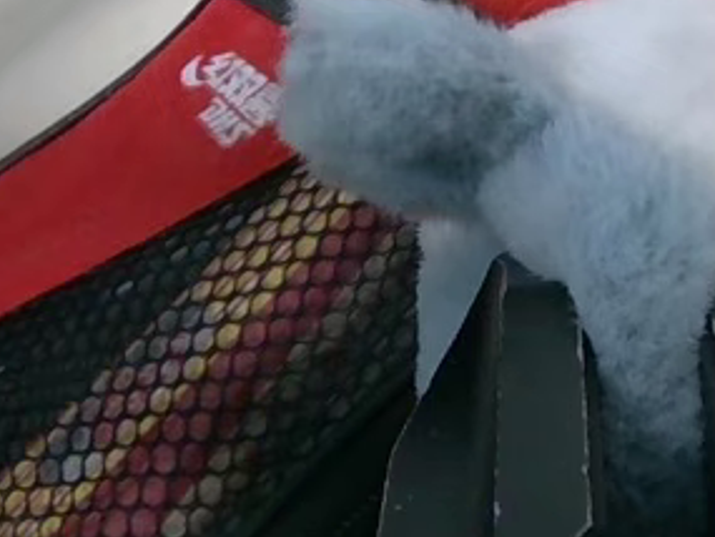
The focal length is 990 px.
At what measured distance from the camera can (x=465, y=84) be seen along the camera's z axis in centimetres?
7.6

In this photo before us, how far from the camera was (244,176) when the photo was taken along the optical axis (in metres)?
0.177

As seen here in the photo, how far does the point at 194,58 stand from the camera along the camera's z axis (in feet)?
0.655

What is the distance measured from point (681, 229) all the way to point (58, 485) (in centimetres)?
12.5

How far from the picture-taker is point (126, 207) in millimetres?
190

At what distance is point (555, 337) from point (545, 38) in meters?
0.028

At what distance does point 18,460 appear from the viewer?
0.176 m

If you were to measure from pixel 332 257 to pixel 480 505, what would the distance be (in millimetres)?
98

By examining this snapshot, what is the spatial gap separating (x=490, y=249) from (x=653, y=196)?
0.053 ft

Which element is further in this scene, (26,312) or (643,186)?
(26,312)

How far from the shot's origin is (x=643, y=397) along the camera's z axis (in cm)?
7.0

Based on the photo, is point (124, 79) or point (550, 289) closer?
point (550, 289)

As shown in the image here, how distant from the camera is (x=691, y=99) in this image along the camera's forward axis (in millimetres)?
77

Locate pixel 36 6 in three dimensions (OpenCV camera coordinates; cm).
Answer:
(-9.8, -8.1, 31.2)

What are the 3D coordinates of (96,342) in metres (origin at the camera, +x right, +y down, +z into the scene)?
(-0.044, 0.012, 0.178)

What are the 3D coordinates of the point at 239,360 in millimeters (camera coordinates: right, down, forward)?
(-18, 14, 160)

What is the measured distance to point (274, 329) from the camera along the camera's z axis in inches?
6.25

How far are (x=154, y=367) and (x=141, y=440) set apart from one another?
0.012 meters

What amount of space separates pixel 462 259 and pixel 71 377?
4.31 inches

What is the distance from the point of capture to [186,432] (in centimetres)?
15.9

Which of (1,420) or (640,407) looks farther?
(1,420)
